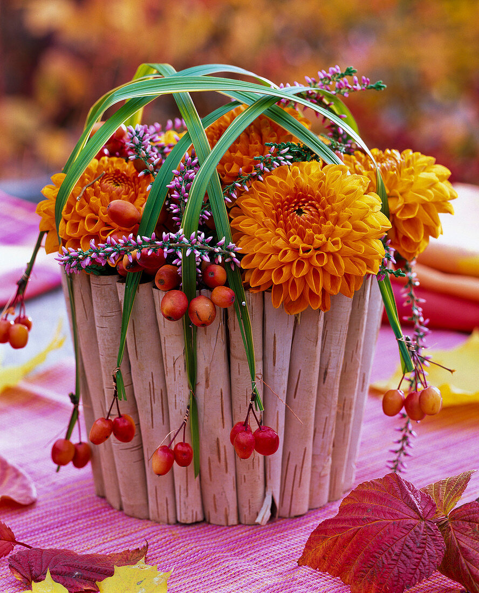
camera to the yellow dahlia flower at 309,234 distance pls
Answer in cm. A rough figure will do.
41 cm

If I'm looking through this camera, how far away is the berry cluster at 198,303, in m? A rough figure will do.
0.41 m

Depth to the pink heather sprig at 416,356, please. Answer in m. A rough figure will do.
0.45 m

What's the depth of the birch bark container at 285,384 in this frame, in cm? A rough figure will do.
46 cm

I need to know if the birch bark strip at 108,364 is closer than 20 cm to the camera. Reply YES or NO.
NO

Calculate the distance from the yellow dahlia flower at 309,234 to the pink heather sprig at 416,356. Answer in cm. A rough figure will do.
9 cm

